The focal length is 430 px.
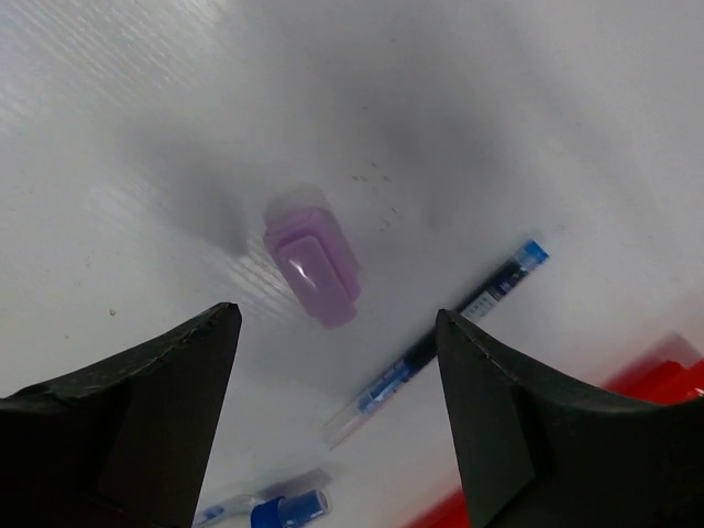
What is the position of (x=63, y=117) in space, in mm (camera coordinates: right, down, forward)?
(-89, -46, 132)

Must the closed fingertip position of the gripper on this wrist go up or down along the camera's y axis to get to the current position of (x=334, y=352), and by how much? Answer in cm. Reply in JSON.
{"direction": "down", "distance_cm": 2.2}

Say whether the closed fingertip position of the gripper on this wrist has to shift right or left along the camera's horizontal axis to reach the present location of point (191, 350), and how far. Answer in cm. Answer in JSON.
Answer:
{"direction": "left", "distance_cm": 3.4}

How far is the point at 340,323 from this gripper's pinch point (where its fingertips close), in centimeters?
2.1

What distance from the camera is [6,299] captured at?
160mm

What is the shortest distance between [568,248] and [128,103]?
0.579 feet

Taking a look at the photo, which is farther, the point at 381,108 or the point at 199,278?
the point at 199,278

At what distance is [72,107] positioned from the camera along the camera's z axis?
0.429 feet

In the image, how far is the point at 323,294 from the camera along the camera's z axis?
0.16m

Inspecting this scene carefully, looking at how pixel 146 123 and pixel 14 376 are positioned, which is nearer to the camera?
pixel 146 123

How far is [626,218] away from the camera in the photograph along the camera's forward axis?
0.18 metres

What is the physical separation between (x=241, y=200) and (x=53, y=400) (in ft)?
0.32

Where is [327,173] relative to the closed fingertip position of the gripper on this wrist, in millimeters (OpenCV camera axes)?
(-3, -50, 4)

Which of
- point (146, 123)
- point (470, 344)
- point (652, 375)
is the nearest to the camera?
point (470, 344)

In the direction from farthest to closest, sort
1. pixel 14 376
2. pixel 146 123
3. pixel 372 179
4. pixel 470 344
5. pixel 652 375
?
pixel 652 375, pixel 14 376, pixel 372 179, pixel 146 123, pixel 470 344

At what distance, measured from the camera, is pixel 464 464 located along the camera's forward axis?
0.357 feet

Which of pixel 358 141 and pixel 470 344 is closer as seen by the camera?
pixel 470 344

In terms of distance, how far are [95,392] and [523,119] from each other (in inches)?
5.98

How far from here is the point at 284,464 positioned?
0.765 feet

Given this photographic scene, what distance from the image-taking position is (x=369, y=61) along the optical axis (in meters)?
0.14

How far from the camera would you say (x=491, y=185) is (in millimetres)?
165

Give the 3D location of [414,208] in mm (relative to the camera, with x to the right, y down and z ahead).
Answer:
(24, -23, 165)

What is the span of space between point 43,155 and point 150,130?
0.115 feet

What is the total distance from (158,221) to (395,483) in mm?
202

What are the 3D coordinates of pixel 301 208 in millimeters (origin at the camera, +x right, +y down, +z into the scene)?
(-18, -22, 158)

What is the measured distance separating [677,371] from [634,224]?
0.310ft

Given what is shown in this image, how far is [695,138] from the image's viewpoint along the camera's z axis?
16.8 cm
